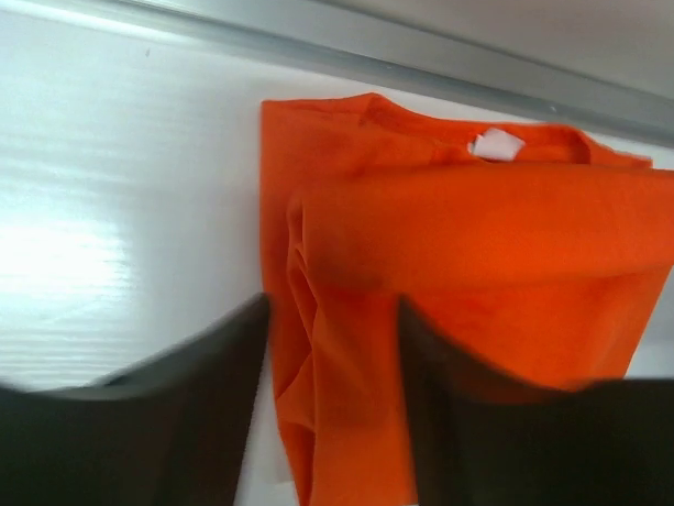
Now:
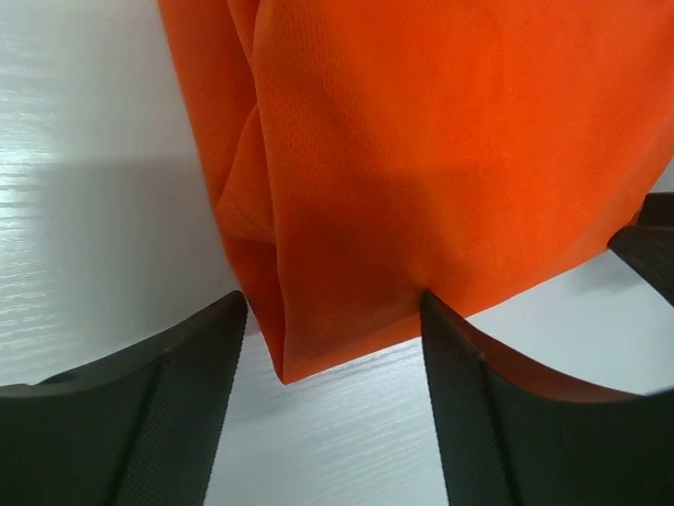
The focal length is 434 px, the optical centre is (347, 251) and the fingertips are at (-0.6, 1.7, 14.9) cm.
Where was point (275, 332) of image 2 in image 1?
[301, 490]
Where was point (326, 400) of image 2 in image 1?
out of view
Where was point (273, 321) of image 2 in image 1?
[300, 481]
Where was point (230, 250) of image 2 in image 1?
[282, 429]
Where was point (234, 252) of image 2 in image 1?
[285, 431]
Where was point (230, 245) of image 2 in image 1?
[283, 426]
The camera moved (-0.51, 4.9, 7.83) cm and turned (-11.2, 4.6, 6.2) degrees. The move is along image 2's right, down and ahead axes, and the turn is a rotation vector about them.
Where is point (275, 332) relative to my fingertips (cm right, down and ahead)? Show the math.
In image 1: (301, 490)
Lens distortion: small
With the camera's turn undone = (301, 490) rotated by (11.2, -4.6, -6.2) degrees = (291, 396)
Shift in y = 396 − 332 = 64 px
Pixels from centre = 396 − 251 = 145 px
Depth = (focal length × move down − pixels from centre × move ahead) / shift = (434 × 4.9 − 145 × 7.83) / 64 = (2126.6 − 1135.35) / 64 = 991.25 / 64 = 15.5 cm
Right of the camera = (x − centre x) × depth / focal length = (275 − 347) × 15.5 / 434 = -2.6 cm
Down from the camera = (y − centre y) × depth / focal length = (332 − 251) × 15.5 / 434 = 2.9 cm
From the fingertips = (right, down, depth) − fingertips = (-2.6, 2.9, 15.5) − (-0.6, 1.7, 14.9) = (-2.0, 1.2, 0.6) cm
Between the fingers? maybe
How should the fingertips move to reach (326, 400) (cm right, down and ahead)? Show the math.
In image 1: out of view, so can't triangulate
Depth by eye ≈ 18.4 cm
Right of the camera = (x − centre x) × depth / focal length = (326 − 347) × 18.4 / 434 = -0.9 cm
Down from the camera = (y − centre y) × depth / focal length = (400 − 251) × 18.4 / 434 = 6.3 cm
From the fingertips = (right, down, depth) − fingertips = (-0.9, 6.3, 18.4) − (-0.6, 1.7, 14.9) = (-0.3, 4.6, 3.5) cm
Between the fingers? no
